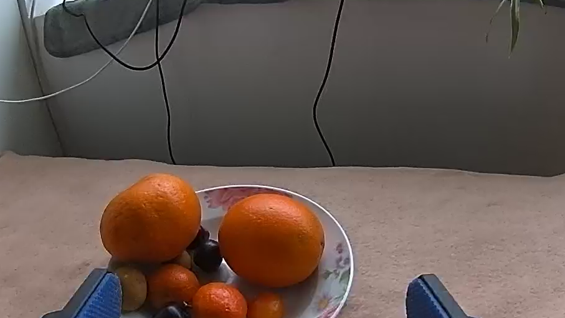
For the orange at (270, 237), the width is 70 mm.
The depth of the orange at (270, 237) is 239 mm.
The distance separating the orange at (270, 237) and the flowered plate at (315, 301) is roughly 52 mm.
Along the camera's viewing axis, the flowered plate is 238 mm out.
